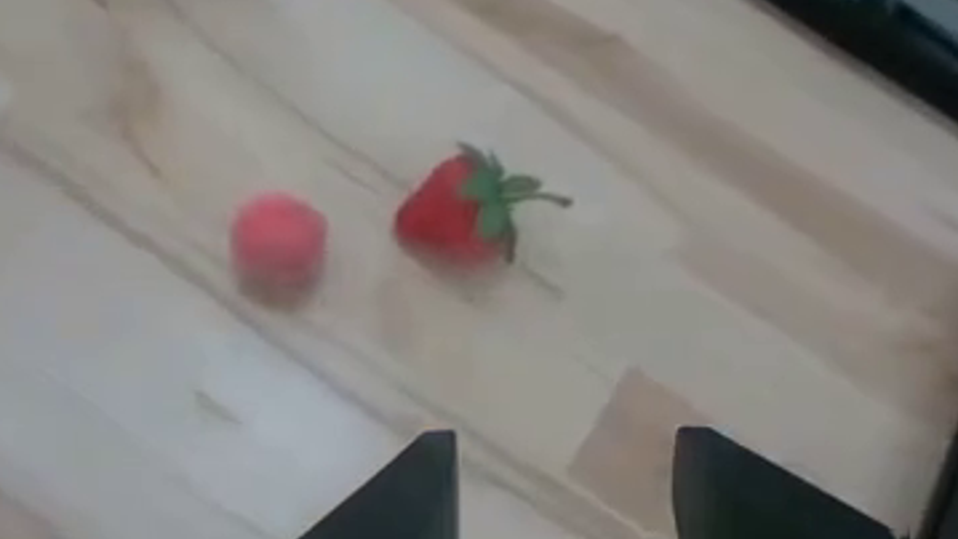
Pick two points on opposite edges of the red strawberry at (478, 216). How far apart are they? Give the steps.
True size: about 3.4 cm
Edges: (454, 263), (503, 171)
Size in pixels = sqrt((503 - 454)^2 + (263 - 171)^2) = 104 px
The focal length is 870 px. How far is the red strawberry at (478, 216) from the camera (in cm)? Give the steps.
Distance = focal length * true size / size in pixels = 870 * 3.4 / 104 = 28.4 cm
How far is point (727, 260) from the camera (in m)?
0.31
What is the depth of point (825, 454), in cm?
28.8
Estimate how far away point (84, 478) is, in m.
0.24
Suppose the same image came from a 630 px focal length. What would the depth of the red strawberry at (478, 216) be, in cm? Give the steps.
Distance = focal length * true size / size in pixels = 630 * 3.4 / 104 = 20.6 cm
